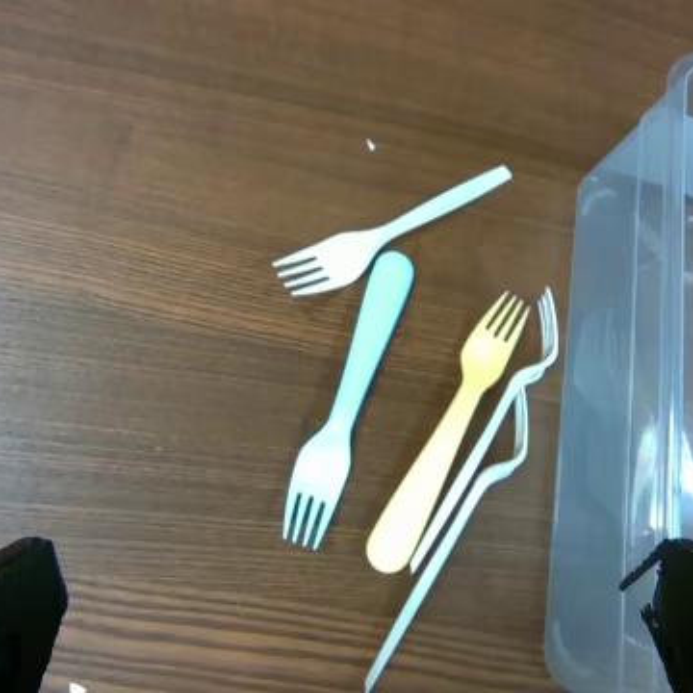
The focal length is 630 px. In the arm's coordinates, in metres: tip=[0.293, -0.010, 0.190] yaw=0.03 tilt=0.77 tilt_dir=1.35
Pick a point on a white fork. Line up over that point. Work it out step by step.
White fork: at (328, 266)
Where the gripper would land: (249, 542)
Gap right in the picture: about 0.032 m
Gap up in the picture: about 0.139 m
Picture right, in the arm's axes = (cos(yaw), sin(yaw)) = (cos(0.03), sin(0.03)) = (1.000, 0.030)
Picture up, in the arm's axes = (-sin(yaw), cos(yaw)) = (-0.030, 1.000)
Move = gap right * picture right + gap up * picture up = 0.032 * (1.000, 0.030) + 0.139 * (-0.030, 1.000) = (0.028, 0.140) m
Target = tip + move = (0.293, -0.010) + (0.028, 0.140) = (0.321, 0.130) m
Length of the move = sqrt(0.028^2 + 0.140^2) = 0.143 m
Lined up before moving (within 0.02 m)? 0.143 >= 0.02, so no
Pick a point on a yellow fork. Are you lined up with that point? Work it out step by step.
Yellow fork: at (495, 335)
Where the gripper would land: (249, 542)
Gap right in the picture: about 0.126 m
Gap up in the picture: about 0.109 m
Picture right, in the arm's axes = (cos(yaw), sin(yaw)) = (cos(0.03), sin(0.03)) = (1.000, 0.030)
Picture up, in the arm's axes = (-sin(yaw), cos(yaw)) = (-0.030, 1.000)
Move = gap right * picture right + gap up * picture up = 0.126 * (1.000, 0.030) + 0.109 * (-0.030, 1.000) = (0.123, 0.113) m
Target = tip + move = (0.293, -0.010) + (0.123, 0.113) = (0.416, 0.103) m
Length of the move = sqrt(0.123^2 + 0.113^2) = 0.167 m
Lined up (within 0.02 m)? 0.167 >= 0.02, so no
